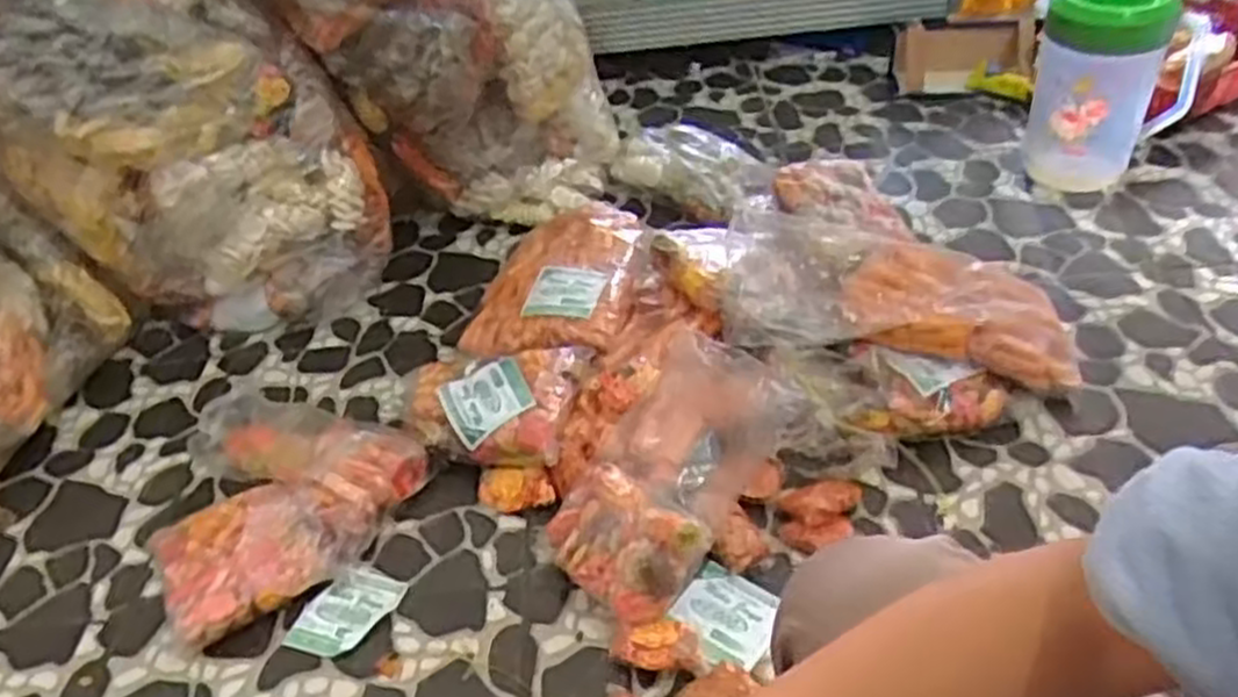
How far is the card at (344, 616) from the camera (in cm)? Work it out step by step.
Edges: (281, 643), (408, 584)
True size ≈ 13.7 cm
Size in the image = √((408 - 281)² + (643 - 584)²) = 140 px
Focal length ≈ 900 px
Depth = focal length · true size / size in the image = 900 · 13.7 / 140 = 88.1 cm
